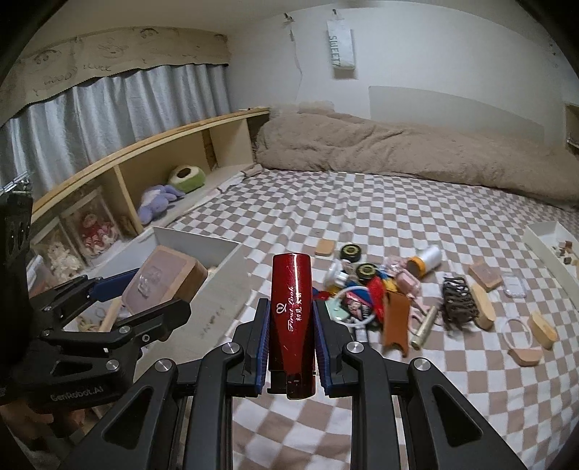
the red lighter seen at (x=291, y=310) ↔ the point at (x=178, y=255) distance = 9.5 cm.
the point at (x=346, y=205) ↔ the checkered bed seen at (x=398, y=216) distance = 16.4 cm.
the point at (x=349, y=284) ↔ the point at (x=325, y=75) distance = 116.3 cm.
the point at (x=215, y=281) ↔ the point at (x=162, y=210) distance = 52.9 cm.
